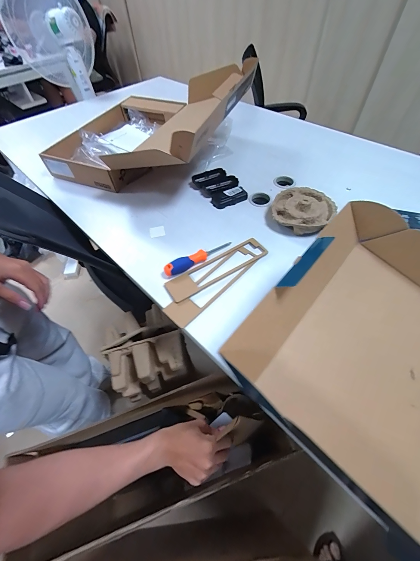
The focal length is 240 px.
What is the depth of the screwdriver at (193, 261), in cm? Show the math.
Opposite edges: (164, 274), (229, 242)
Physical span across the view ≈ 17.5 cm
Span in the image = √((229 − 164)² + (274 − 242)²) = 72 px
Depth = focal length × physical span ÷ span in the image = 240 × 17.5 ÷ 72 = 58.3 cm
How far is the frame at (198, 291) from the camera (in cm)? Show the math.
Opposite edges: (166, 315), (252, 238)
Physical span across the view ≈ 27.5 cm
Span in the image = √((252 − 166)² + (315 − 238)²) = 115 px
Depth = focal length × physical span ÷ span in the image = 240 × 27.5 ÷ 115 = 57.4 cm
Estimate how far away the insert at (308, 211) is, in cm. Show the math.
Opposite edges: (270, 211), (337, 211)
Physical span across the view ≈ 18.2 cm
Span in the image = 337 − 270 = 67 px
Depth = focal length × physical span ÷ span in the image = 240 × 18.2 ÷ 67 = 65.2 cm
